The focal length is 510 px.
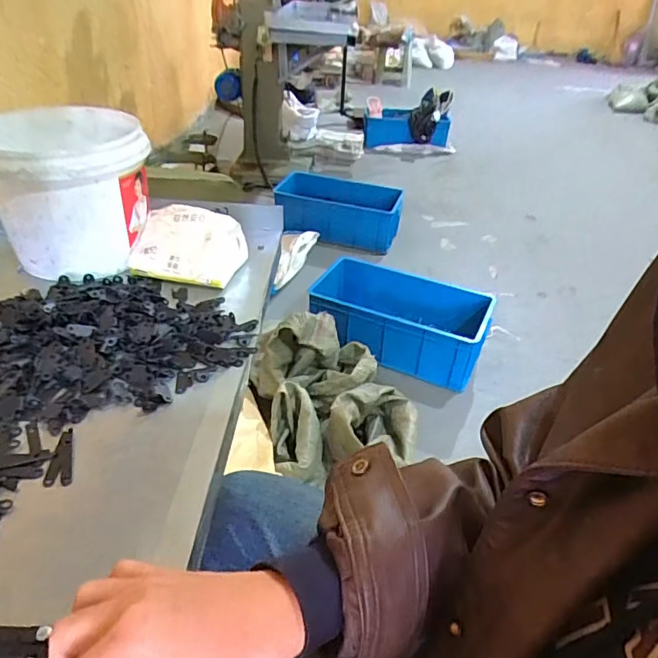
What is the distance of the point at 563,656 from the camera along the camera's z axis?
217mm

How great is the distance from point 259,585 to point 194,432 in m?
0.195

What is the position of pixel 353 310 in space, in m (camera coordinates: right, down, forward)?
(0.080, -0.062, 1.680)

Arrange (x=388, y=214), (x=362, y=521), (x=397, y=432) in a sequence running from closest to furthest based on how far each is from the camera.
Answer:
(x=362, y=521)
(x=397, y=432)
(x=388, y=214)

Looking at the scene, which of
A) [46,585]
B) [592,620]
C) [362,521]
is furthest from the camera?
[46,585]

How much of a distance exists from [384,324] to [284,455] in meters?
0.550

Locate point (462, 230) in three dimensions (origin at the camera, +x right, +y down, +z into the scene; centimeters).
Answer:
(71.6, -52.7, 273.5)

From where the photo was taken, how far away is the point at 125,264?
61.4cm

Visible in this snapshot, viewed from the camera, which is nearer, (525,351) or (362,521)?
(362,521)

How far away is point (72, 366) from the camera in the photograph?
0.472m

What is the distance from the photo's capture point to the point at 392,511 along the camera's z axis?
0.959 feet

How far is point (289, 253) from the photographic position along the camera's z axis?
2.219 meters

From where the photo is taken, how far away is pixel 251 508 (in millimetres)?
554

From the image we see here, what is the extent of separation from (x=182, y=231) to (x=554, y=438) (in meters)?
0.463

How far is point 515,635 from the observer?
0.245 meters

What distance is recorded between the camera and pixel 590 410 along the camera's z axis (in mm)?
257

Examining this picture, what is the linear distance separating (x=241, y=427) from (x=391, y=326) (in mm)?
593

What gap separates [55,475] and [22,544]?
0.185ft

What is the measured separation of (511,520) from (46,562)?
29.2 centimetres

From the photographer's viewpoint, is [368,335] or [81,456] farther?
[368,335]

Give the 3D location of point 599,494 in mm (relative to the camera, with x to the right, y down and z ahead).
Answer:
(119, 73, 224)

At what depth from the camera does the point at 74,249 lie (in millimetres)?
585

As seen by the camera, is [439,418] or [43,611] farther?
[439,418]
